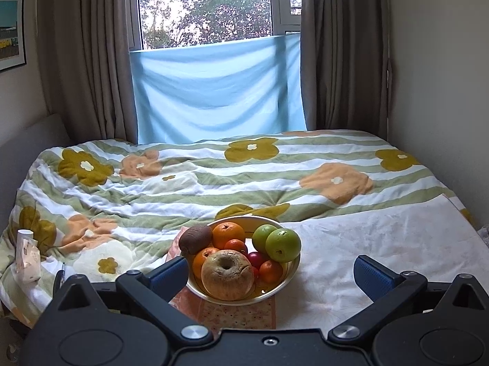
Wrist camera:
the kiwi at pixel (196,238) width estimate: 4.2 centimeters
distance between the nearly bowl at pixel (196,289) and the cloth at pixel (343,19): 158.1 centimeters
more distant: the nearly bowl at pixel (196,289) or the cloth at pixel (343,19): the cloth
